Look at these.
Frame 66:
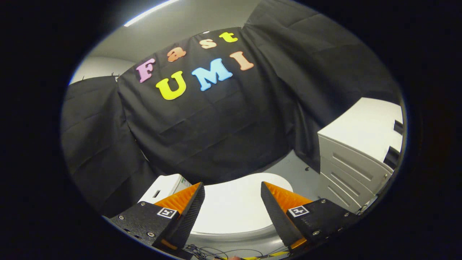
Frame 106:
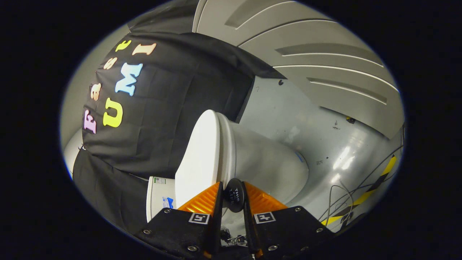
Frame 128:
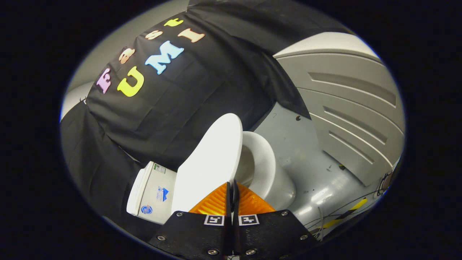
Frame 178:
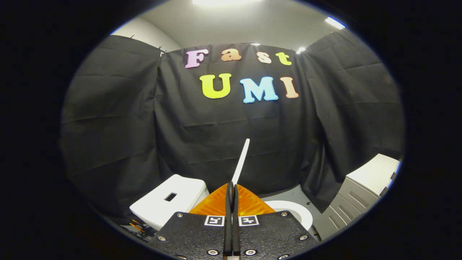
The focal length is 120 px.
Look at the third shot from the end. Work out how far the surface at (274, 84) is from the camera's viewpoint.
The surface at (274, 84) appears at a camera distance of 72.8 cm.
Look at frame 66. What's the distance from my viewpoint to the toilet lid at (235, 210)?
The toilet lid at (235, 210) is at a depth of 39.6 cm.
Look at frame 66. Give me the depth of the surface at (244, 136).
In camera coordinates, the surface at (244, 136) has a depth of 116.2 cm.
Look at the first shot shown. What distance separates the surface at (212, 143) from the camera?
The surface at (212, 143) appears at a camera distance of 113.8 cm.
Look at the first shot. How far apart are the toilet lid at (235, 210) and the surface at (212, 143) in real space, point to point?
The segment joining the toilet lid at (235, 210) and the surface at (212, 143) has a length of 81.7 cm.
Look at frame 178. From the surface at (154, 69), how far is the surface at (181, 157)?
The direct distance between the surface at (154, 69) and the surface at (181, 157) works out to 117.1 cm.
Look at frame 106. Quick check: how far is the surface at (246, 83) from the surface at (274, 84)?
Measured point to point, the surface at (246, 83) and the surface at (274, 84) are 38.7 cm apart.
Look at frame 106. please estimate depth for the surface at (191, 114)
In camera coordinates, the surface at (191, 114) has a depth of 98.1 cm.
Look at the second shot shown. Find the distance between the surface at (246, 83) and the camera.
The surface at (246, 83) has a depth from the camera of 103.3 cm.
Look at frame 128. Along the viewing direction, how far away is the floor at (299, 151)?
In camera coordinates, the floor at (299, 151) has a depth of 63.2 cm.
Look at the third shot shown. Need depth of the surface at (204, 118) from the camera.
The distance between the lens and the surface at (204, 118) is 104.1 cm.
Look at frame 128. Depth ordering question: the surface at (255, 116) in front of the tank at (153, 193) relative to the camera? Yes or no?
No.
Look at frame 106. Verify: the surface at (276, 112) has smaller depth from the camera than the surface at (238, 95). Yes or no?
Yes.
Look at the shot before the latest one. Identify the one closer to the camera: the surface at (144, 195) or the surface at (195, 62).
Between the surface at (144, 195) and the surface at (195, 62), the one more in the foreground is the surface at (144, 195).
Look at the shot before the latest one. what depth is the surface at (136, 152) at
Measured from the camera, the surface at (136, 152) is 88.6 cm away.
